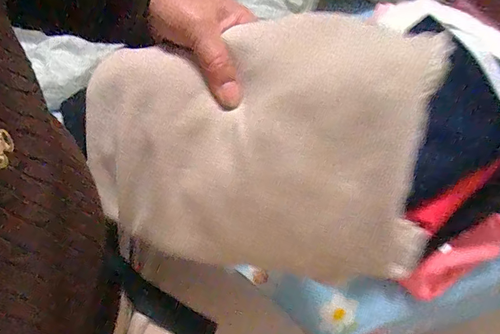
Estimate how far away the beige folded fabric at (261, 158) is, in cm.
27.9
